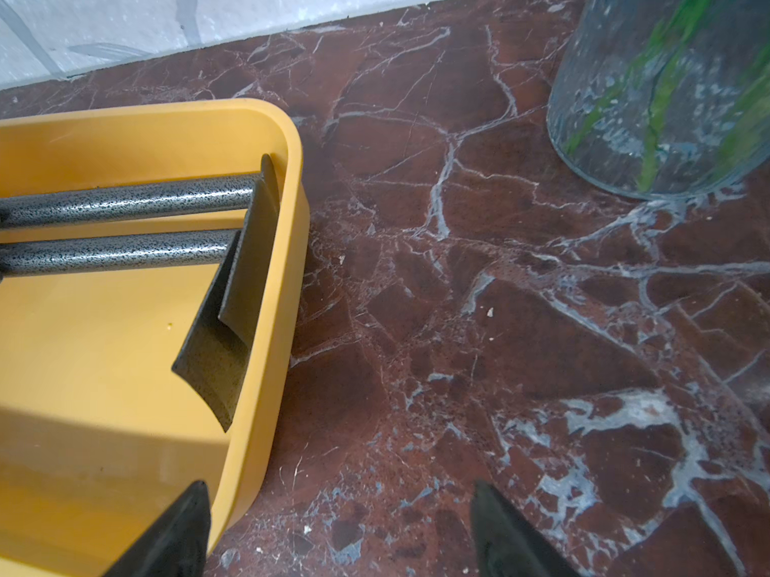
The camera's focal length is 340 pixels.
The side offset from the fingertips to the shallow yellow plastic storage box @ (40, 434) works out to 21.7 centimetres left.
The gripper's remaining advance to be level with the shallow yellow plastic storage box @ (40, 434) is 11.6 centimetres.
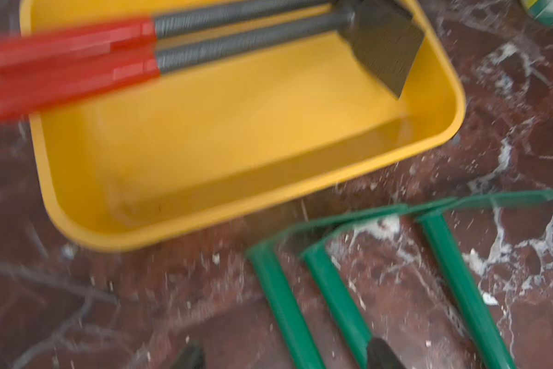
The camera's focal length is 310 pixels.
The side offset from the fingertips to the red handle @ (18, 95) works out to 17.6 centimetres left.
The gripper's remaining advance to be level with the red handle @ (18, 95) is 14.3 centimetres.
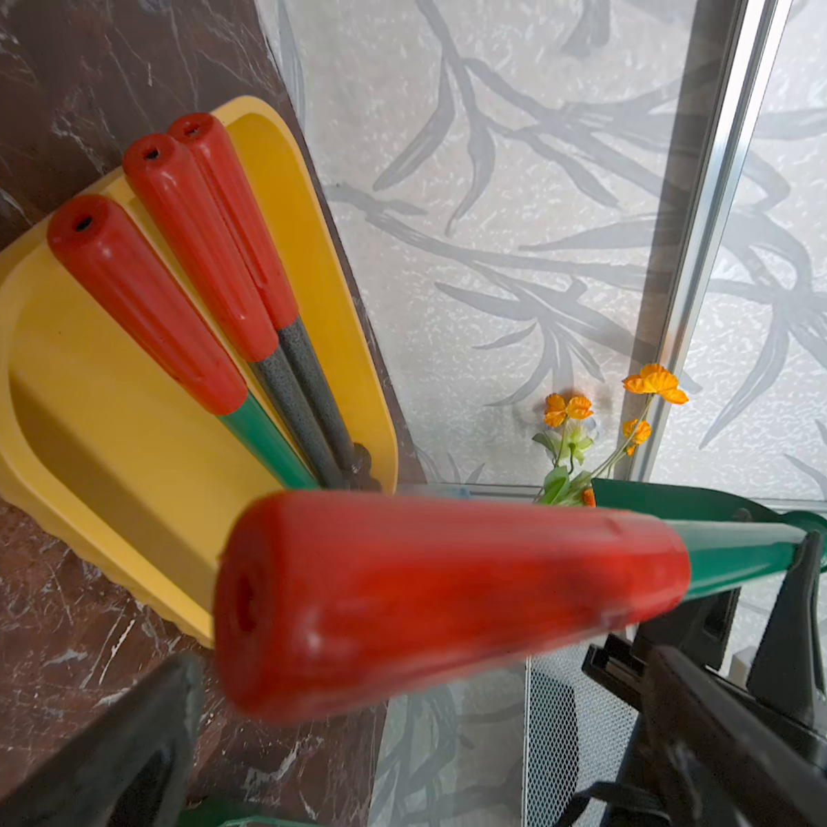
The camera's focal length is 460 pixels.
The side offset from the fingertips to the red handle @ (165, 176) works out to 9.6 centimetres left.
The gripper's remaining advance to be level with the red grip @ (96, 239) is 9.0 centimetres.
